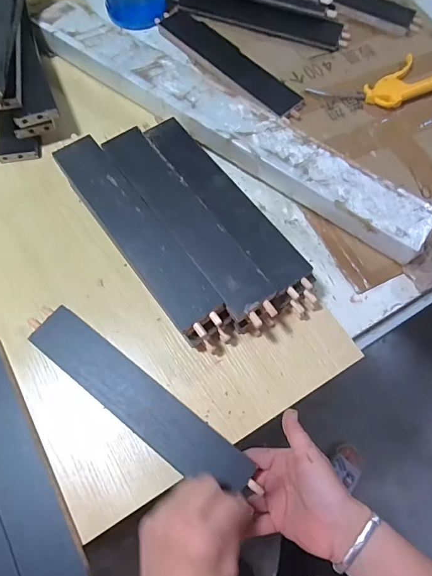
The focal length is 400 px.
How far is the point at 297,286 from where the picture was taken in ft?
1.527

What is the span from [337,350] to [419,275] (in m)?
0.164

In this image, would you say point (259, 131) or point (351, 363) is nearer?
point (351, 363)

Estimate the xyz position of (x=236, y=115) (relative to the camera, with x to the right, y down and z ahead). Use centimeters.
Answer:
(2.8, -24.1, 57.2)

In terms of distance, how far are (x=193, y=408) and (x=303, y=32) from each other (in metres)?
0.655

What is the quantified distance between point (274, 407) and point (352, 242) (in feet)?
0.831

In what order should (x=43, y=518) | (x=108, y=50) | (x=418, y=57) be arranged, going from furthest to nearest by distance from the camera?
(x=418, y=57), (x=108, y=50), (x=43, y=518)

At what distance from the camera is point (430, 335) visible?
1325mm

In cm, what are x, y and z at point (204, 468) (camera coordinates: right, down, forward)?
(-1.2, 18.5, 40.4)

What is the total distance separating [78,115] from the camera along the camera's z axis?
0.613m

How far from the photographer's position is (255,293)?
432 millimetres

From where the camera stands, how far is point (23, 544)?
37.5 centimetres

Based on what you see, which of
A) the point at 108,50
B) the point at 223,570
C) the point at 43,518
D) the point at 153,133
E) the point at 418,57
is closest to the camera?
the point at 223,570

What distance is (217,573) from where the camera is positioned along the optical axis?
31.5cm

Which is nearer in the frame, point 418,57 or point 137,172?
point 137,172

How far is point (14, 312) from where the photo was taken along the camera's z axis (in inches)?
18.98

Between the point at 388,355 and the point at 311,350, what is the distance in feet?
3.153

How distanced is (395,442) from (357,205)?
3.308 feet

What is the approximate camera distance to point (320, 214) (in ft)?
1.841

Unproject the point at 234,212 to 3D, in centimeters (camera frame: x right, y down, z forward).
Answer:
(2.3, -9.3, 49.9)

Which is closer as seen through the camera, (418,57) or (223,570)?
(223,570)

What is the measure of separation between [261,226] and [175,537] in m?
0.338

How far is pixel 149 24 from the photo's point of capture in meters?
0.715
